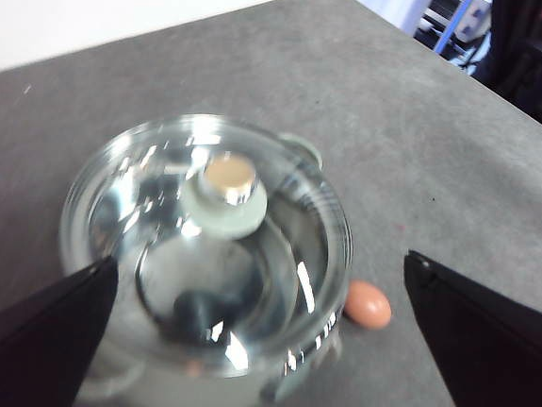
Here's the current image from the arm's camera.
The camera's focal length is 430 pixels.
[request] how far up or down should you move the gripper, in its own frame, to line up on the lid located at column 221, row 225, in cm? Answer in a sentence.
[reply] For the arm to point straight at the lid located at column 221, row 225, its up/down shift in the gripper's frame is 7 centimetres down.
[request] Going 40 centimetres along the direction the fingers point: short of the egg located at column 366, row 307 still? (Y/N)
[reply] N
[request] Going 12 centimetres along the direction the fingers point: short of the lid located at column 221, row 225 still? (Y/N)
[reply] Y
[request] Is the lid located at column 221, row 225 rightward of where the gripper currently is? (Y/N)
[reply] N
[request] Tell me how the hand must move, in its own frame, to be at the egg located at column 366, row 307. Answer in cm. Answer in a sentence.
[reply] The fingertips will meet the egg located at column 366, row 307 after a gripper-frame move of 11 centimetres right, 22 centimetres down and 27 centimetres forward.
